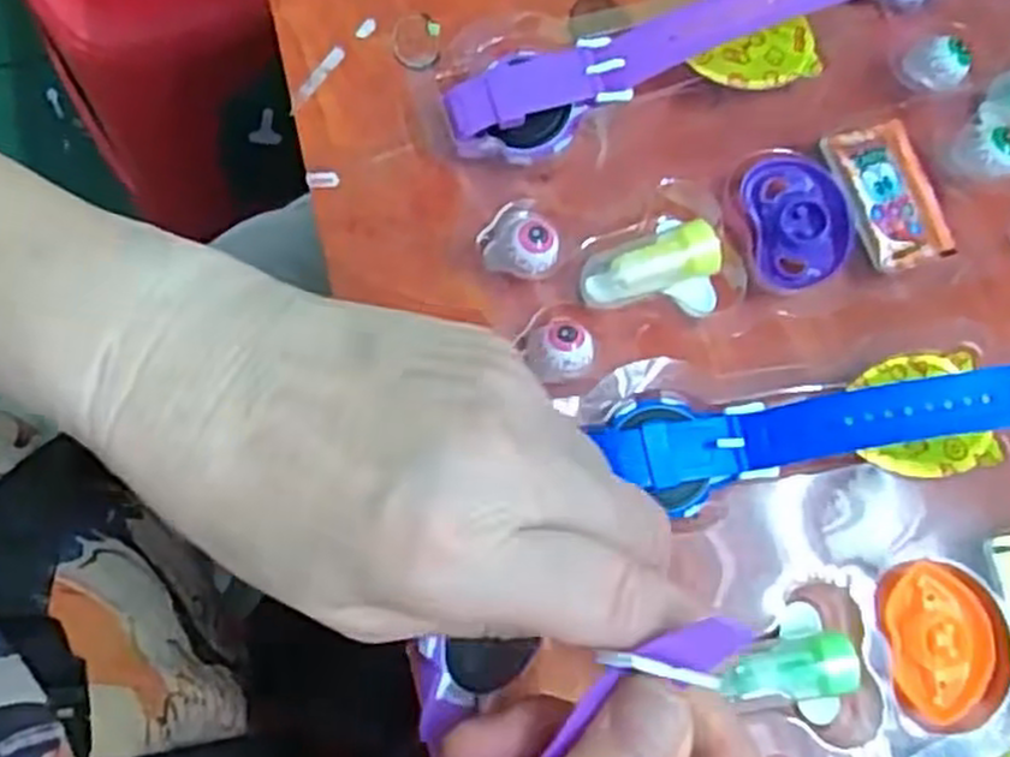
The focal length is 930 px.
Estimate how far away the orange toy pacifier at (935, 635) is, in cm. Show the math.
Edge pixels: (942, 562), (942, 732)
Actual size ≈ 5.2 cm
Size in pixels = 732 − 562 = 170 px
Depth = focal length × actual size / size in pixels = 930 × 5.2 / 170 = 28.4 cm
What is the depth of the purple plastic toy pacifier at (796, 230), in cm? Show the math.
Edge pixels: (795, 153), (795, 291)
Actual size ≈ 4.7 cm
Size in pixels = 291 − 153 = 138 px
Depth = focal length × actual size / size in pixels = 930 × 4.7 / 138 = 31.7 cm
